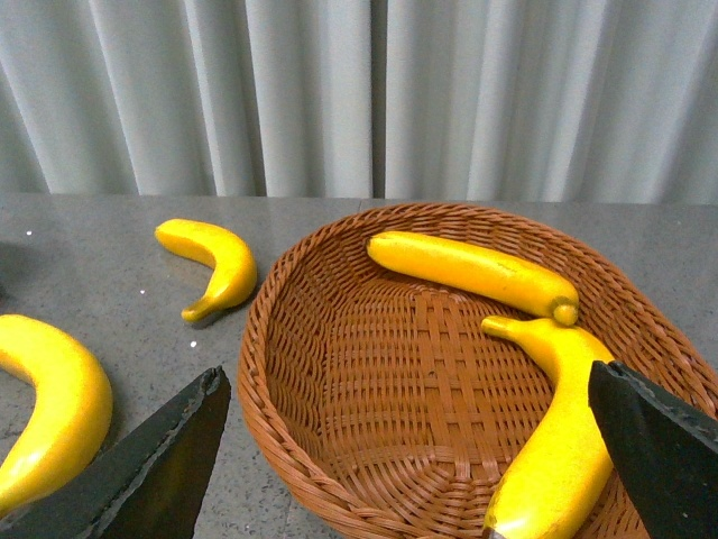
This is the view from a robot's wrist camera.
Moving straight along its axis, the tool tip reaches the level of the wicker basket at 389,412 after 0.12m.
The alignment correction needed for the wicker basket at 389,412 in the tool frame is 0.01m right and 0.15m down.
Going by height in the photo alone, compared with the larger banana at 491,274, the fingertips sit lower.
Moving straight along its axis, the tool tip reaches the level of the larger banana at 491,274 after 0.24m.
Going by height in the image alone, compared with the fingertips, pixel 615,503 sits lower.
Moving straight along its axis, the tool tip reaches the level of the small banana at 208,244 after 0.32m.
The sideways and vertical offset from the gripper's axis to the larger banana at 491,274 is 0.10m right and 0.11m down.
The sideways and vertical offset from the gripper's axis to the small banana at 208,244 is 0.16m left and 0.13m down.
